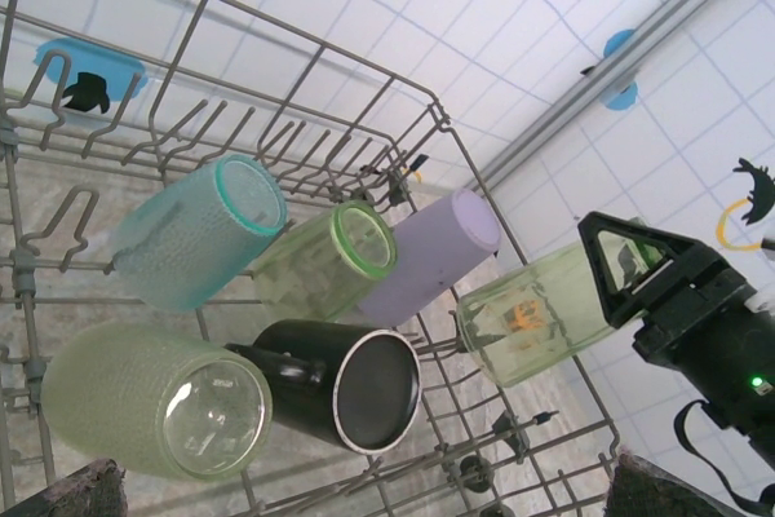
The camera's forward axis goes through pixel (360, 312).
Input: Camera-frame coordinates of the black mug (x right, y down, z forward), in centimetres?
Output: (-1.4, 3.9, 29.3)
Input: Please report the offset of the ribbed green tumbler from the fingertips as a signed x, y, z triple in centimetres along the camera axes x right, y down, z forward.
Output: (-8.6, 0.3, 11.3)
